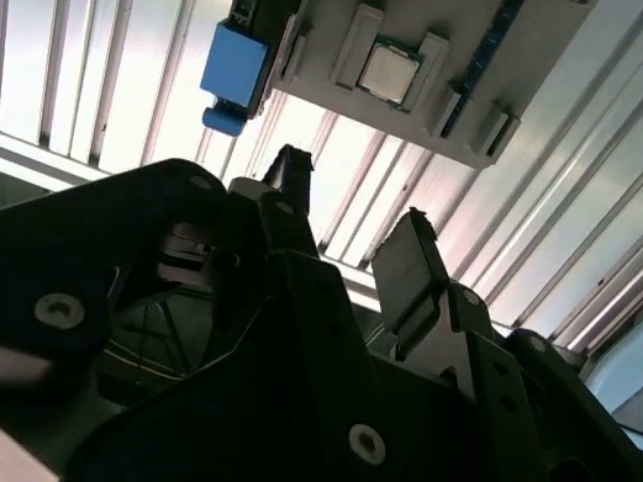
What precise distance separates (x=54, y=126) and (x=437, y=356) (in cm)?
37.5

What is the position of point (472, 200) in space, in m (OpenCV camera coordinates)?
(0.121, -0.033, 0.394)

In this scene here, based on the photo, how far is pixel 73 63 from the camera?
0.350 metres

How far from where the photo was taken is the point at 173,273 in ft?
0.331

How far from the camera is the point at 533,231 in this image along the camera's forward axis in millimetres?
406

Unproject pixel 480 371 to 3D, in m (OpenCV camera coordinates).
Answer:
(0.029, 0.024, 0.090)

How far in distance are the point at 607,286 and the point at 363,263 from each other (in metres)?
0.216

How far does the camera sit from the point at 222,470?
6.1 cm

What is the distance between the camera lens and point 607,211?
39.2cm

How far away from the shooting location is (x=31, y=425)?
6.1cm

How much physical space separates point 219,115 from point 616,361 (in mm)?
406

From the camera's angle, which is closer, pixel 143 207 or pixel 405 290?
pixel 143 207

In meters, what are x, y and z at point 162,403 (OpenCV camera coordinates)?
(-0.021, 0.022, 0.065)

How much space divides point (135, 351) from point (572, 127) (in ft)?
4.976

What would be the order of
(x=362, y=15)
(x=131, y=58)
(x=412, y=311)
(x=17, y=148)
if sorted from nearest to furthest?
(x=412, y=311), (x=362, y=15), (x=131, y=58), (x=17, y=148)

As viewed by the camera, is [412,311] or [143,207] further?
[412,311]

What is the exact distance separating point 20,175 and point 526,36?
0.400m

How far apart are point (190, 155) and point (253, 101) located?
201 millimetres

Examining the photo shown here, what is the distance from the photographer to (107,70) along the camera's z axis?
35.3 centimetres

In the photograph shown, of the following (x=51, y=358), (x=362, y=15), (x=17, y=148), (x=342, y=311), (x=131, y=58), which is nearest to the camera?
(x=51, y=358)

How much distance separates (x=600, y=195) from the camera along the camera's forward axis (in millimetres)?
385

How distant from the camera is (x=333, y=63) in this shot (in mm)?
332

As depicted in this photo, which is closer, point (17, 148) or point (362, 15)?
point (362, 15)
